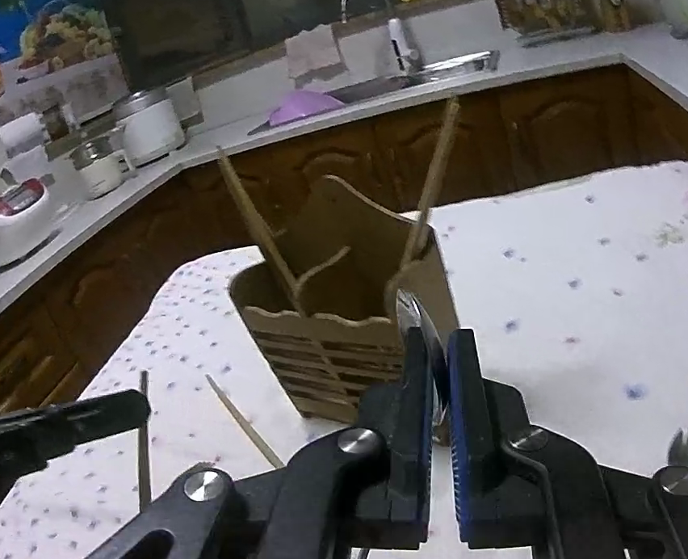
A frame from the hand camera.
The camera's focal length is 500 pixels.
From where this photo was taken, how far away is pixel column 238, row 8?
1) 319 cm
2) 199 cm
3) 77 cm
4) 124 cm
2) 199 cm
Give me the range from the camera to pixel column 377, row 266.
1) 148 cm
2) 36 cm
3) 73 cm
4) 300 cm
2) 36 cm
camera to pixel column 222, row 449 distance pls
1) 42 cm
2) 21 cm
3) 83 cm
1) 42 cm
